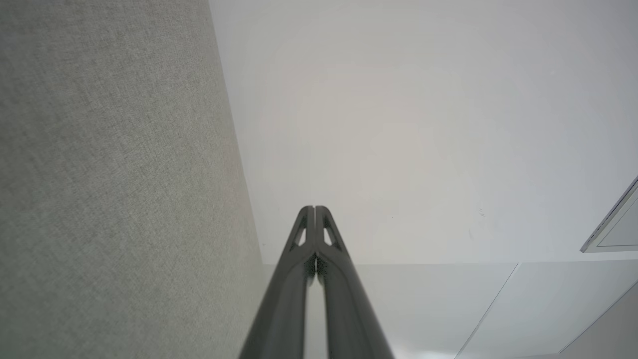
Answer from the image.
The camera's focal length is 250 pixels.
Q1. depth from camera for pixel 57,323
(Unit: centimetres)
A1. 11.8 centimetres.

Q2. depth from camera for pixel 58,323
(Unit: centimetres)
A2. 11.9 centimetres.

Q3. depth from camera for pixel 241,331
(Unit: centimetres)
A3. 39.6 centimetres.

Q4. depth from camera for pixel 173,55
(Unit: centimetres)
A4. 21.6 centimetres.

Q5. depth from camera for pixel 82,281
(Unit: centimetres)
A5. 13.2 centimetres.

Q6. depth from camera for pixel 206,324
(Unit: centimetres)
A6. 26.8 centimetres.

